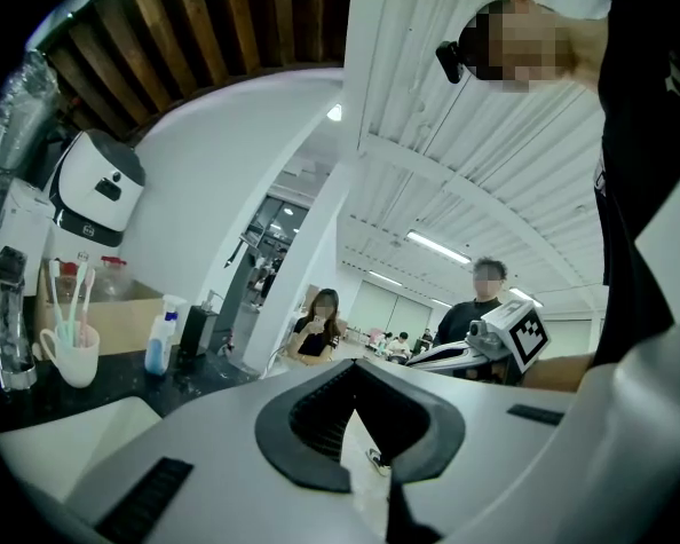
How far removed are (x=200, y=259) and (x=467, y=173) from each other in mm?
2407

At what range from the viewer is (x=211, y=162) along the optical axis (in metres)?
0.820

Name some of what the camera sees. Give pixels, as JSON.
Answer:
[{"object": "spray bottle", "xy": [159, 341]}]

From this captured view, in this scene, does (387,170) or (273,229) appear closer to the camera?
(387,170)

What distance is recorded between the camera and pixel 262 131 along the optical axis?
0.880 meters

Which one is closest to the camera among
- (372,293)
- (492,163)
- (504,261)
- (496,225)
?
(492,163)

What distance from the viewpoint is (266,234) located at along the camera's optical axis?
6641mm

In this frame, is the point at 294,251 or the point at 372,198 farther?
the point at 372,198

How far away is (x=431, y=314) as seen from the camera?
15.374 feet

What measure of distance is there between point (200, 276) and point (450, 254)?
3031 mm

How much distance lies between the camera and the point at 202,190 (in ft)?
2.555

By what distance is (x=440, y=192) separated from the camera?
5.493ft

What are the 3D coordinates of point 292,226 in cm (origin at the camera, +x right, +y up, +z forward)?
(-190.6, 183.6, 671.2)

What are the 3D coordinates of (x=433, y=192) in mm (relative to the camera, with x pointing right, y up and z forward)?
(1211, 1048, 1976)

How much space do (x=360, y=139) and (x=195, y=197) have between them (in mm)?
1505

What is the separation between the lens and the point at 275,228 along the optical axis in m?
6.708

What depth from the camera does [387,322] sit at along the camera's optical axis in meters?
4.713

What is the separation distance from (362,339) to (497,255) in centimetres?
384.8
